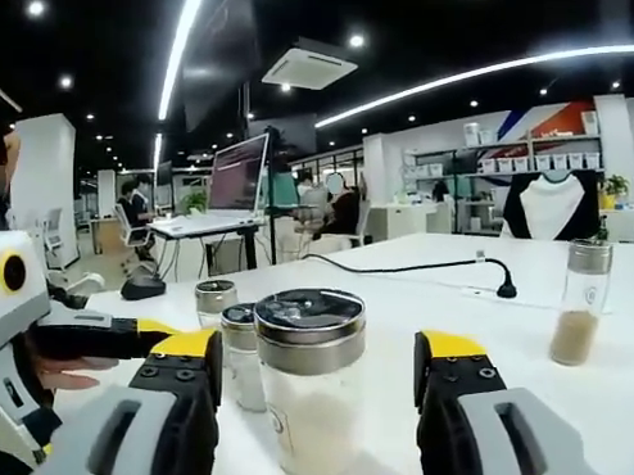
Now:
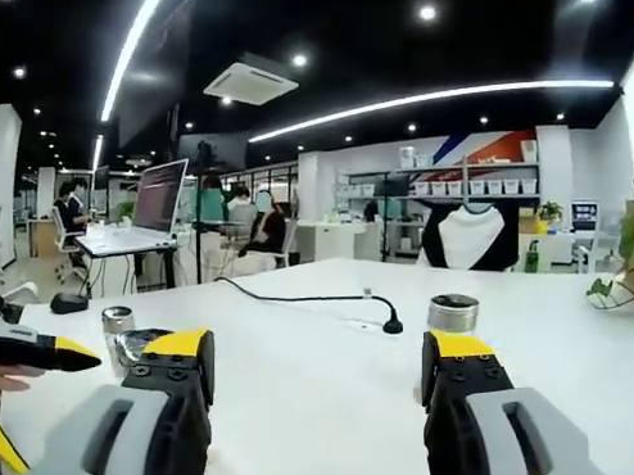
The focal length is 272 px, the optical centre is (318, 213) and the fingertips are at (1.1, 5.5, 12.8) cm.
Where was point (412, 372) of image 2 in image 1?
[537, 338]
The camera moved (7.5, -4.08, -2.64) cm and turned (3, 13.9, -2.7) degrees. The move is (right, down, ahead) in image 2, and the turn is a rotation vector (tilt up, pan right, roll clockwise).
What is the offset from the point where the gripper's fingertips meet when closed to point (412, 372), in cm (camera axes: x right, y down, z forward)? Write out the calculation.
Match in image 1: (537, 338)
Lens distortion: too large to triangulate
Depth by eye ≈ 30.1 cm
Right of the camera ≈ 12.6 cm
Down from the camera ≈ 21.3 cm
Offset = (right, down, depth) − fingertips = (12.6, 21.3, 30.1) − (1.1, 5.5, 12.8) = (11.5, 15.8, 17.3) cm
Is that point where the fingertips would close? no
